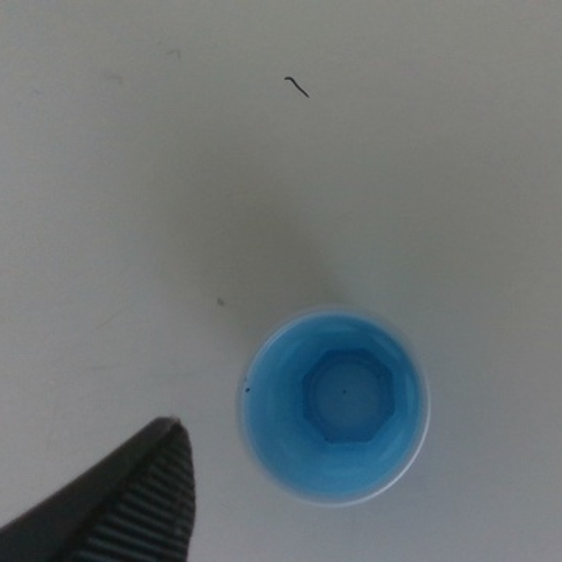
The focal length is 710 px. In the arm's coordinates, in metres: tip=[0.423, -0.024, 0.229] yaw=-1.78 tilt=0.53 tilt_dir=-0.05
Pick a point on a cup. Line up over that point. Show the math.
Cup: at (334, 401)
Where the gripper would land: (426, 424)
Offset right in the picture ≈ -0.044 m
Offset up in the picture ≈ 0.010 m
Picture right, in the arm's axes = (cos(yaw), sin(yaw)) = (cos(-1.78), sin(-1.78)) = (-0.208, -0.978)
Picture up, in the arm's axes = (-sin(yaw), cos(yaw)) = (0.978, -0.208)
Move = offset right × picture right + offset up × picture up = -0.044 × (-0.208, -0.978) + 0.010 × (0.978, -0.208) = (0.019, 0.041) m
Target = tip + move = (0.423, -0.024) + (0.019, 0.041) = (0.442, 0.017) m
Distance to move = √(0.019² + 0.041²) = 0.045 m
Lined up already (within 0.02 m)? 0.045 ≥ 0.02, so no
